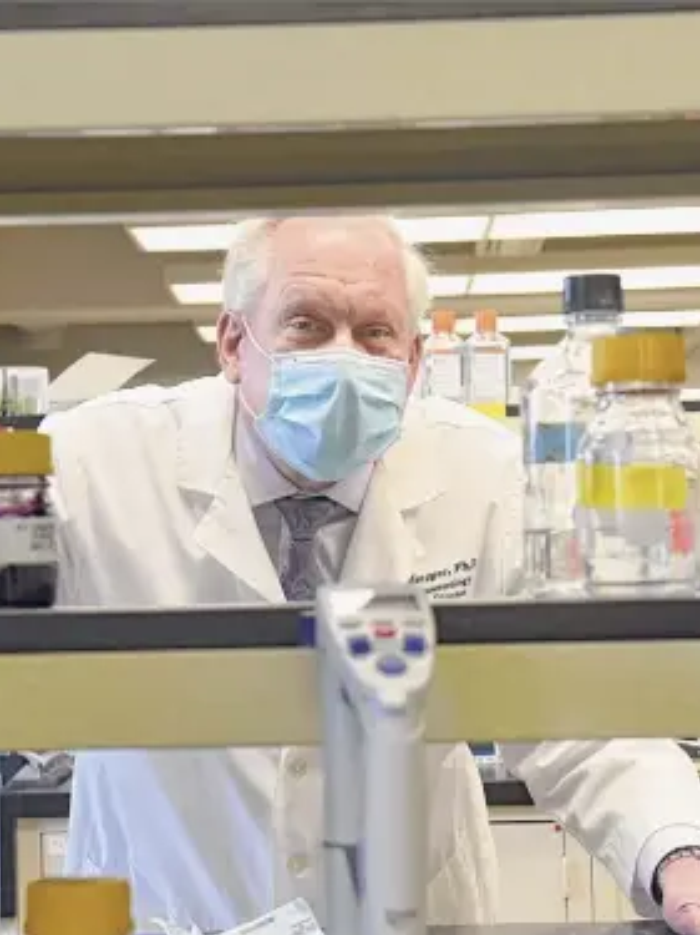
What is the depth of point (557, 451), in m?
1.289
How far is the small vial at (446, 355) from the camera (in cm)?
340.2
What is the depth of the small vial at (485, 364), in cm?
338.3
